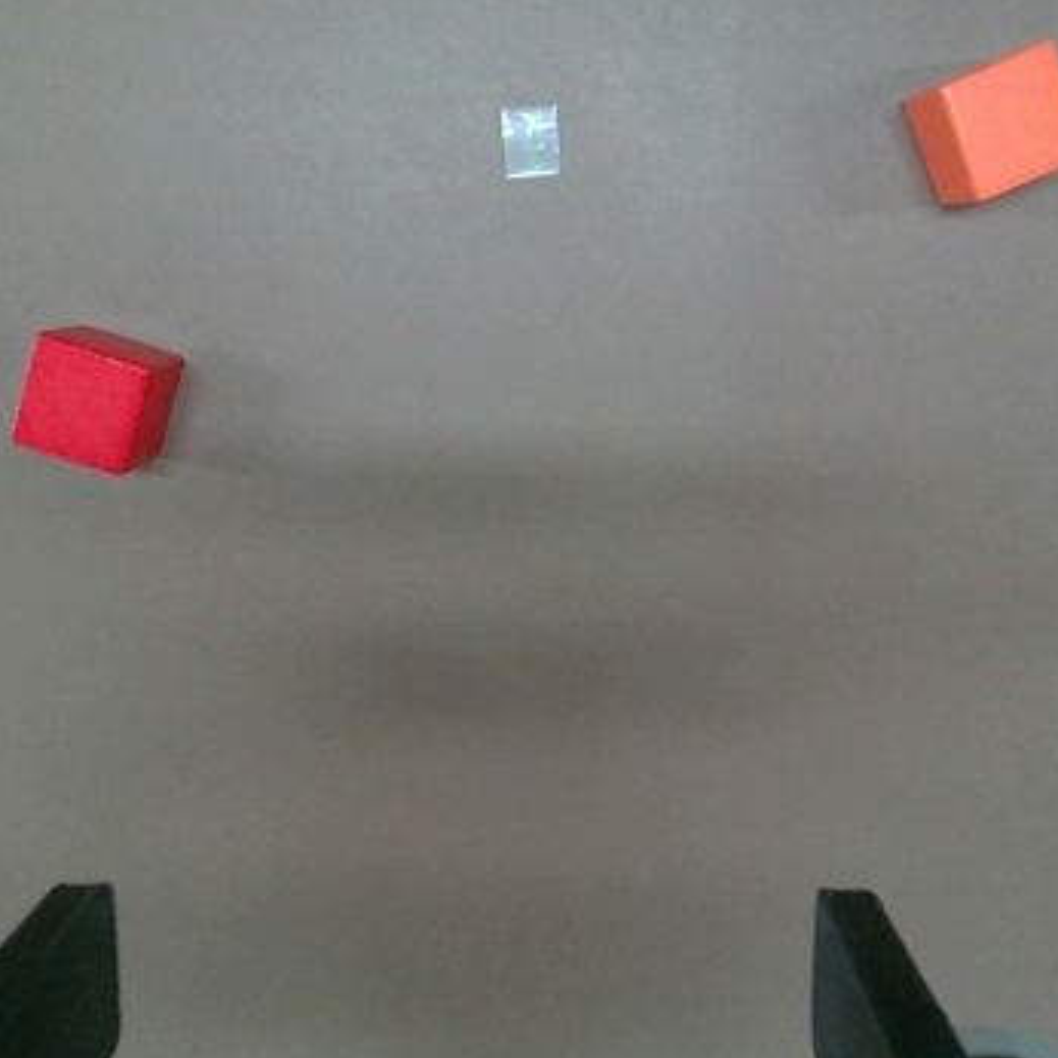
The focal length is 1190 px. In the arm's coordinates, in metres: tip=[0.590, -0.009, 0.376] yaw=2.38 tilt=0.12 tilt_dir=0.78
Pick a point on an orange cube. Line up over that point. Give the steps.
Orange cube: pixel (1001, 126)
Where the gripper would land: (523, 434)
Offset right in the image ~ 0.197 m
Offset up in the image ~ 0.128 m
Image right, in the arm's axes = (cos(yaw), sin(yaw)) = (cos(2.38), sin(2.38)) = (-0.724, 0.690)
Image up, in the arm's axes = (-sin(yaw), cos(yaw)) = (-0.690, -0.724)
Move = offset right * image right + offset up * image up = 0.197 * (-0.724, 0.690) + 0.128 * (-0.690, -0.724) = (-0.231, 0.043) m
Goal = tip + move = (0.590, -0.009) + (-0.231, 0.043) = (0.359, 0.034) m
Length of the move = sqrt((-0.231)**2 + 0.043**2) = 0.235 m
Already lined up (within 0.02 m)? 0.235 >= 0.02, so no
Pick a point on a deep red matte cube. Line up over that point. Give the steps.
Deep red matte cube: pixel (96, 402)
Where the gripper would land: (523, 434)
Offset right in the image ~ -0.174 m
Offset up in the image ~ 0.027 m
Image right, in the arm's axes = (cos(yaw), sin(yaw)) = (cos(2.38), sin(2.38)) = (-0.724, 0.690)
Image up, in the arm's axes = (-sin(yaw), cos(yaw)) = (-0.690, -0.724)
Move = offset right * image right + offset up * image up = -0.174 * (-0.724, 0.690) + 0.027 * (-0.690, -0.724) = (0.107, -0.140) m
Goal = tip + move = (0.590, -0.009) + (0.107, -0.140) = (0.697, -0.149) m
Length of the move = sqrt(0.107**2 + (-0.140)**2) = 0.176 m
Already lined up (within 0.02 m)? 0.176 >= 0.02, so no
